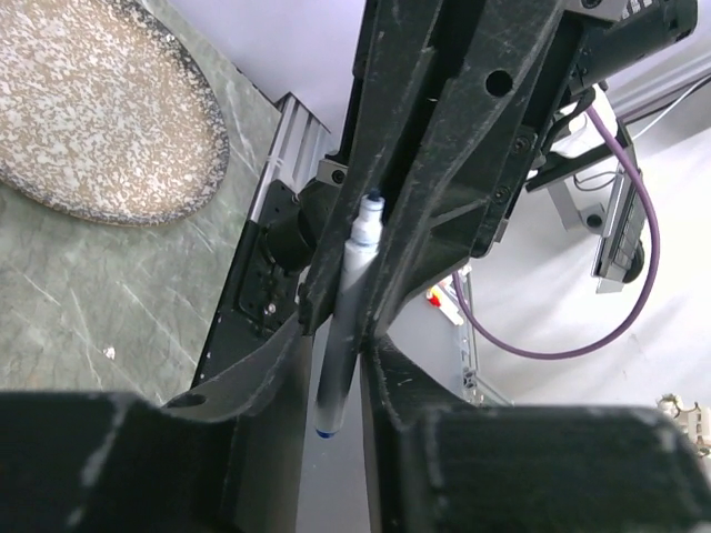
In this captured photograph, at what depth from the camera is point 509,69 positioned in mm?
114

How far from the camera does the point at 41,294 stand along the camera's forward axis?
12.12 inches

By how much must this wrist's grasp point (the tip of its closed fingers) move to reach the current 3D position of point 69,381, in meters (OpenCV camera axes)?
(-0.194, 0.061, 0.153)

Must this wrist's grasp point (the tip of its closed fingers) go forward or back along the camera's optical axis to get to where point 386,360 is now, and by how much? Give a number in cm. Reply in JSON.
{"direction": "back", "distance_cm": 5.0}

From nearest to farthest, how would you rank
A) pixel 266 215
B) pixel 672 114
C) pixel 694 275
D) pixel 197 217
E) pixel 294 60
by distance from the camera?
pixel 197 217
pixel 266 215
pixel 294 60
pixel 672 114
pixel 694 275

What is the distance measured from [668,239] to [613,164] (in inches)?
15.59

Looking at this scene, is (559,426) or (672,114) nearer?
(559,426)

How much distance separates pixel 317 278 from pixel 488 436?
7.2 cm

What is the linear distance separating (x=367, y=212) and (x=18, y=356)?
0.296m

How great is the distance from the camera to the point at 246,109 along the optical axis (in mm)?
572

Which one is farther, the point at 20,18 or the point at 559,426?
the point at 20,18

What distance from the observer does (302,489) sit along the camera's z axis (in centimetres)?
42.1

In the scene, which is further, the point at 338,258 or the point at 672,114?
the point at 672,114

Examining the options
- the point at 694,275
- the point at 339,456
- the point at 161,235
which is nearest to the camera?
the point at 161,235

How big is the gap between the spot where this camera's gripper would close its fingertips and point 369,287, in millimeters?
47

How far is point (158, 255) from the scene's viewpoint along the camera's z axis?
39.3 cm

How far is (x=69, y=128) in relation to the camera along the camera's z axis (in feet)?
1.180

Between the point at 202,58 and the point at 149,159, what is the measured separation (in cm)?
20.5

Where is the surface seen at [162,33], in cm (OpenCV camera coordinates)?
(-21.0, -25.8, 47.2)

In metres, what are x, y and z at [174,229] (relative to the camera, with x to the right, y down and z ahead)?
(-0.173, -0.039, 0.418)

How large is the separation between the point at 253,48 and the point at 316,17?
103mm

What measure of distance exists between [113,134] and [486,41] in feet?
1.246

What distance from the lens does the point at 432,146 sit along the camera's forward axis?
0.369ft

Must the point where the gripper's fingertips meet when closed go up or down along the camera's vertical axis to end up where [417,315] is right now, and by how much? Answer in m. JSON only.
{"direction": "down", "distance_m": 0.061}

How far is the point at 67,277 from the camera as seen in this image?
1.069 feet

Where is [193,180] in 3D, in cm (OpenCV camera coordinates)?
(-16.3, -9.1, 44.2)

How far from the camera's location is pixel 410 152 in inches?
4.79
